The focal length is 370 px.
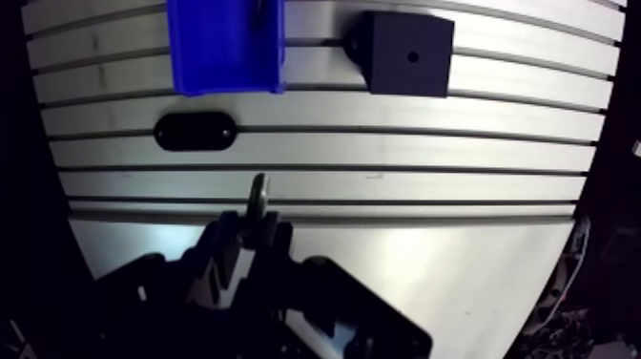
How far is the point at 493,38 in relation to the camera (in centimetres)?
35.3

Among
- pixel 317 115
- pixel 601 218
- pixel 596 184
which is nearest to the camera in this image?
pixel 317 115

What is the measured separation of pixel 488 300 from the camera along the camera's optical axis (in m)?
0.558

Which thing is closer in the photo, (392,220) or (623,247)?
(392,220)

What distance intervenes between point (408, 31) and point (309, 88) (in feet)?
0.460

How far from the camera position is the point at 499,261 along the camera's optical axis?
51.1 cm

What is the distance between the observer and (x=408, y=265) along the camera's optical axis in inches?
20.24

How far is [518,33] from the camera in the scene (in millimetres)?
347

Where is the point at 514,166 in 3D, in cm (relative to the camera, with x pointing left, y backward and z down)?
(-26.4, -43.7, -3.1)

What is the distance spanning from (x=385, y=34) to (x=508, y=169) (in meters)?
0.272

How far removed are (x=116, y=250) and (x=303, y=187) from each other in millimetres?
313

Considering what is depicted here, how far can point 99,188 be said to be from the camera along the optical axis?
462 millimetres

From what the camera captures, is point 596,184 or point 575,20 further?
point 596,184

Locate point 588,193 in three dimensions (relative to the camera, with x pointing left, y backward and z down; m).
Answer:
(-1.473, -1.585, 0.021)

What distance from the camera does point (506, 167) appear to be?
43.9 cm

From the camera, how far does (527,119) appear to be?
40.3 cm

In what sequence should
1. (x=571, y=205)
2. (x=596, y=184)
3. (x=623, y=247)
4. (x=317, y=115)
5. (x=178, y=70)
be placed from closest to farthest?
(x=178, y=70) → (x=317, y=115) → (x=571, y=205) → (x=596, y=184) → (x=623, y=247)

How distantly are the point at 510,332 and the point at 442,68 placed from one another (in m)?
0.566

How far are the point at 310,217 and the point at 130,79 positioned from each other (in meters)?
0.291

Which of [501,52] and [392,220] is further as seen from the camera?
[392,220]

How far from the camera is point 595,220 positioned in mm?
1681

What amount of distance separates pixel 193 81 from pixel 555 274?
25.00 inches

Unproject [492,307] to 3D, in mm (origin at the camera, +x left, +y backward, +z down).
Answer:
(-311, -569, 209)
